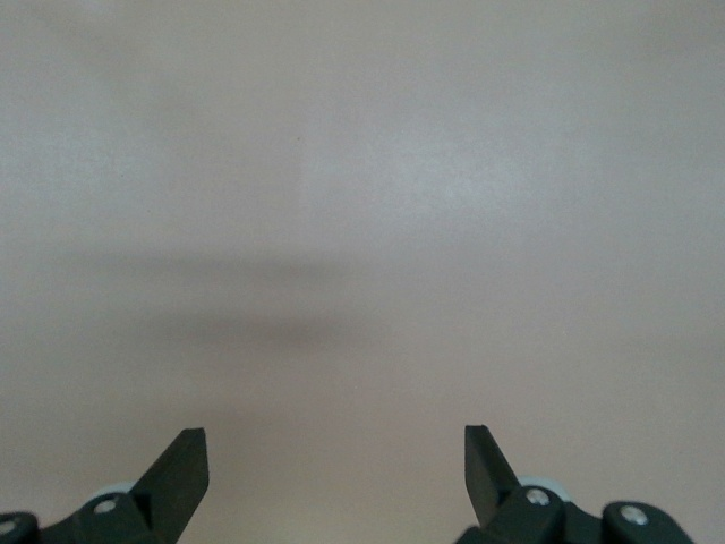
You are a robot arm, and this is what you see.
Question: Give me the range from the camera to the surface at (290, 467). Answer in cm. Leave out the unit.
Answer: 65.1

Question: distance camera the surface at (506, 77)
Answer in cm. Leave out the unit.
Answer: 56.4

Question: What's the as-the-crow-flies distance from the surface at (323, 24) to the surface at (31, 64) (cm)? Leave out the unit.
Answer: 38.7

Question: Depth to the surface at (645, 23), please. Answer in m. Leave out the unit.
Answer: 0.551

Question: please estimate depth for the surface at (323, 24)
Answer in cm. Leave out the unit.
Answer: 55.8

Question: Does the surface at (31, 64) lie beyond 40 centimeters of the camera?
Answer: Yes

